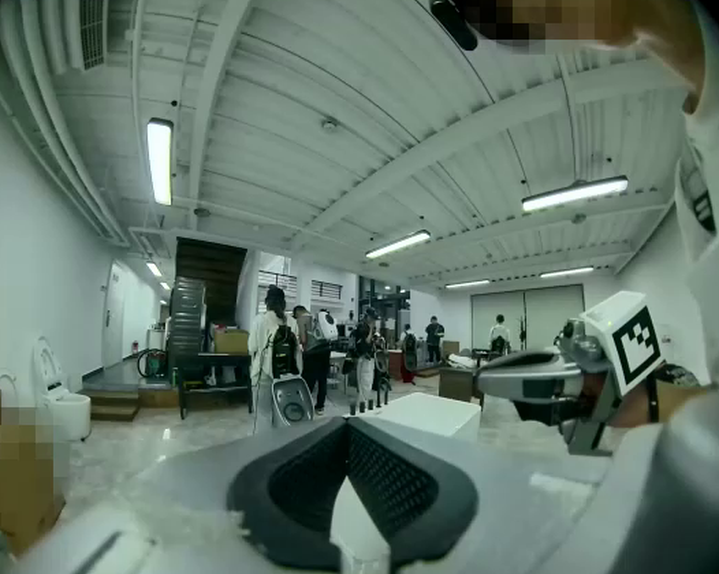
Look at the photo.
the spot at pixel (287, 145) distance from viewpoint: 5.3 feet
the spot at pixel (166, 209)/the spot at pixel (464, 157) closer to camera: the spot at pixel (464, 157)
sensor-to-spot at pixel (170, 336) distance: 7.4 feet
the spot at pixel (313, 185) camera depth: 7.1 feet
